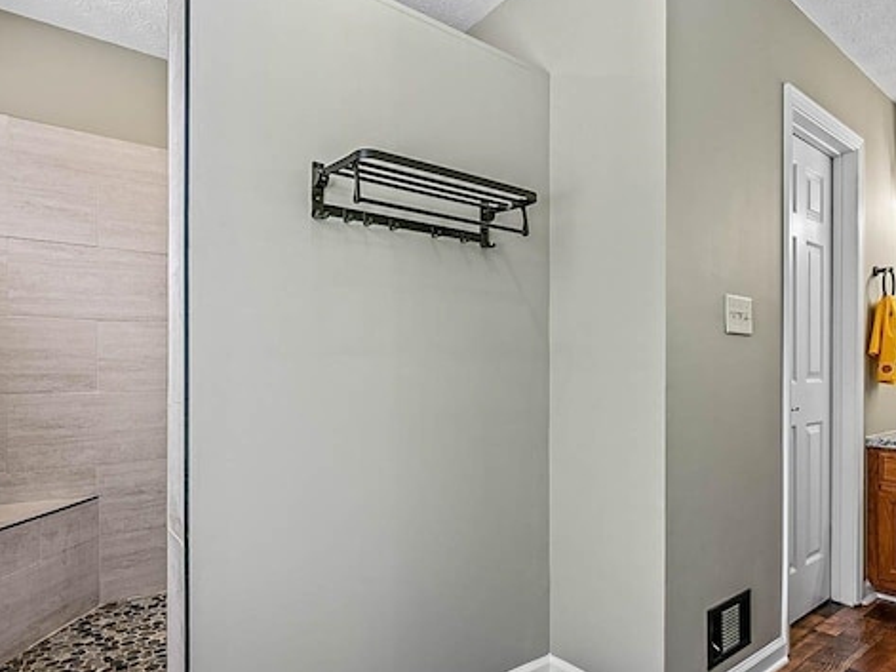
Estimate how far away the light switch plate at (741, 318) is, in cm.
209.4
